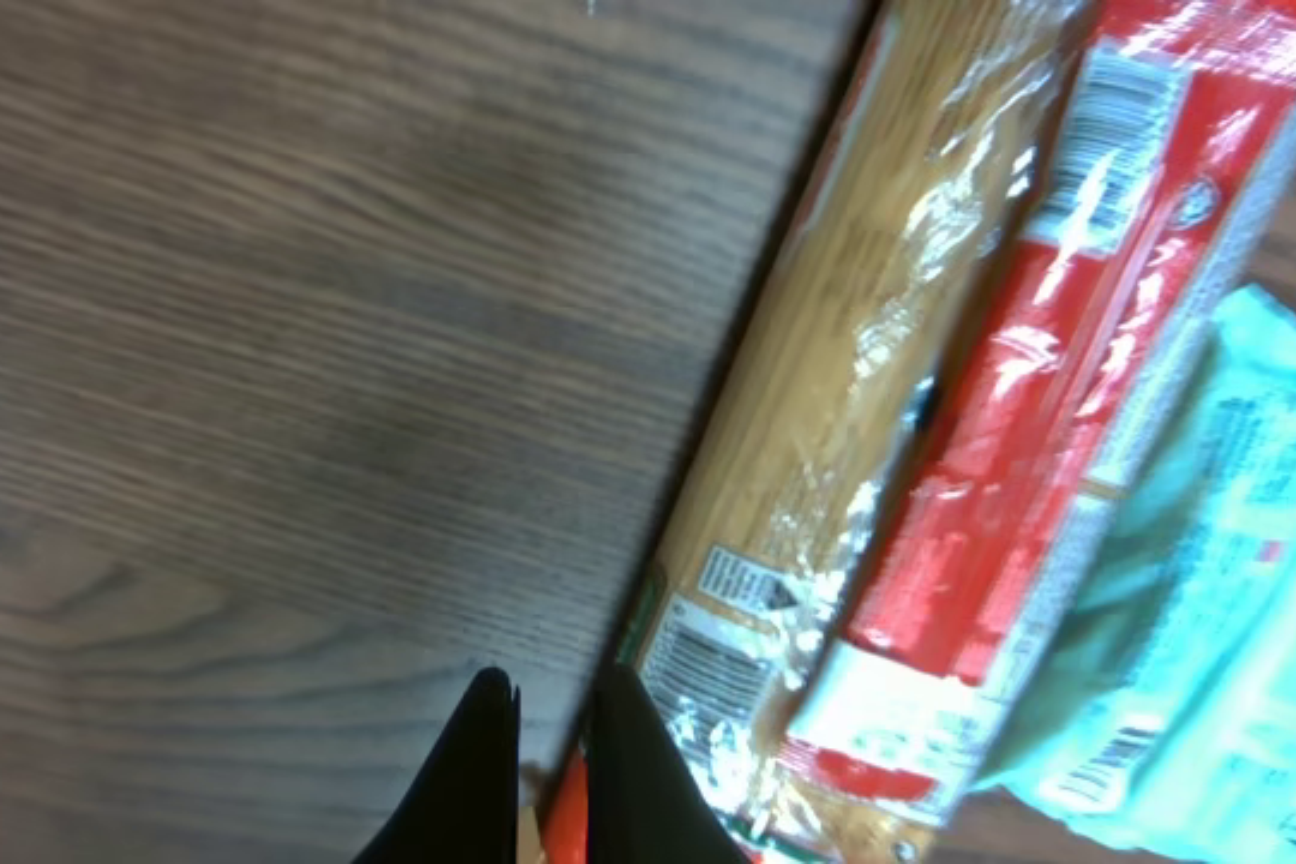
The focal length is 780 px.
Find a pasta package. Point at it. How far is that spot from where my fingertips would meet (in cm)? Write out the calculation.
Where the fingertips would meet: pixel (534, 710), depth ≈ 9.5 cm
Pasta package: pixel (1177, 152), depth ≈ 13.7 cm
Ahead = object depth - fingertip depth = 13.7 - 9.5 = 4.2 cm
Right of the fingertips ≈ 11.4 cm
Down from the fingertips ≈ -8.4 cm
Distance = √(ahead² + right² + down²) = √(4.2² + 11.4² + (-8.4)²) = 14.8 cm
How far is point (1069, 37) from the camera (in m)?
0.138
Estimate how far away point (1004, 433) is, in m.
0.150
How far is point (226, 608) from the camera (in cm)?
20.5
